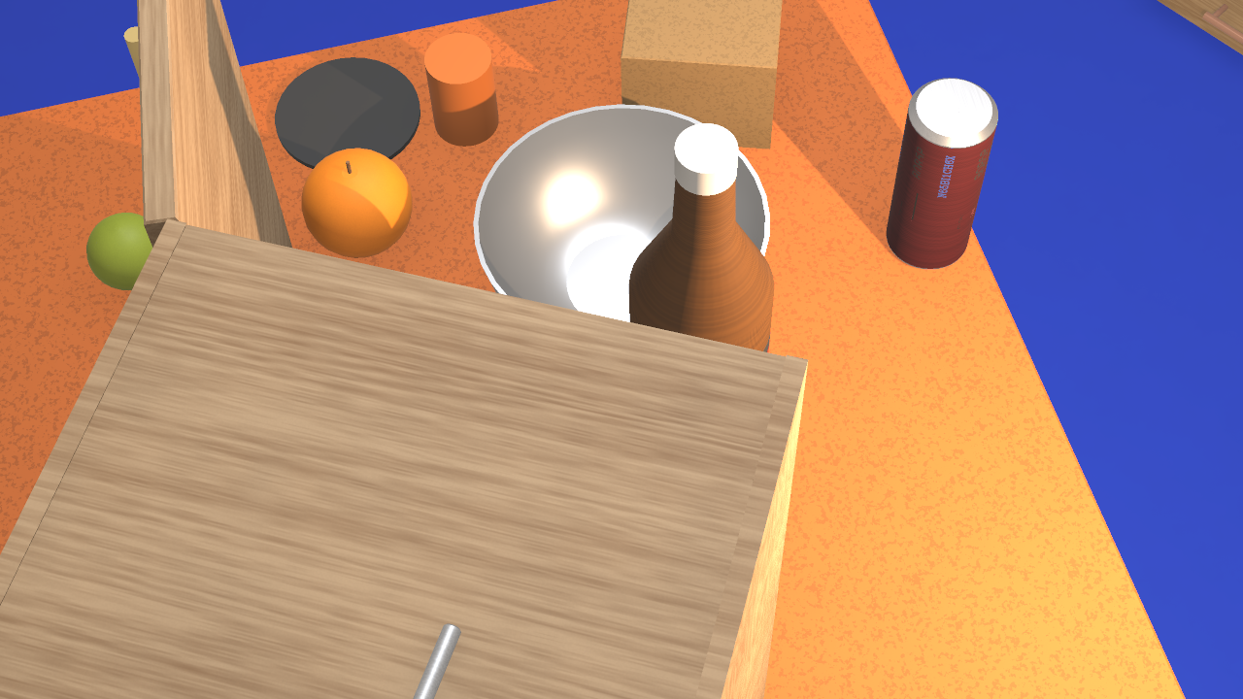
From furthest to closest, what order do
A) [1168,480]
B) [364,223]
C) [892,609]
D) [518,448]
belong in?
[1168,480] → [364,223] → [892,609] → [518,448]

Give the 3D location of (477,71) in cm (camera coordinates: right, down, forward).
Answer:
(-9.4, -18.1, 119.7)

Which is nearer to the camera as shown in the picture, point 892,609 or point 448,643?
point 448,643

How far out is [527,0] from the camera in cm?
245.8

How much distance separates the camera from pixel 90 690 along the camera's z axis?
0.638 m

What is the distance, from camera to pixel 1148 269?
2.210 m

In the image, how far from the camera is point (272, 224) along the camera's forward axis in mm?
1097

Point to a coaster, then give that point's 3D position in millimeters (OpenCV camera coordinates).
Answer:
(347,110), at (-188, -164, 1260)

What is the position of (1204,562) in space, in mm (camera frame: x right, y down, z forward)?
(637, 233, 2004)

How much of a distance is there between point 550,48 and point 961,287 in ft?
1.112

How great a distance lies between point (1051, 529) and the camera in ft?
3.563

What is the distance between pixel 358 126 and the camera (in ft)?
4.108

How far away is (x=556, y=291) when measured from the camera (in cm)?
117.5

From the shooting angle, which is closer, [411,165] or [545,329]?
[545,329]

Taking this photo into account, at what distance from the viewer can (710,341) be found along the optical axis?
0.710 m

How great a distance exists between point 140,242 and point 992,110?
0.532 m

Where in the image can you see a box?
[705,62]

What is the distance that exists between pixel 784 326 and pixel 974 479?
0.155 metres

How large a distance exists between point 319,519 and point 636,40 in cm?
58.7
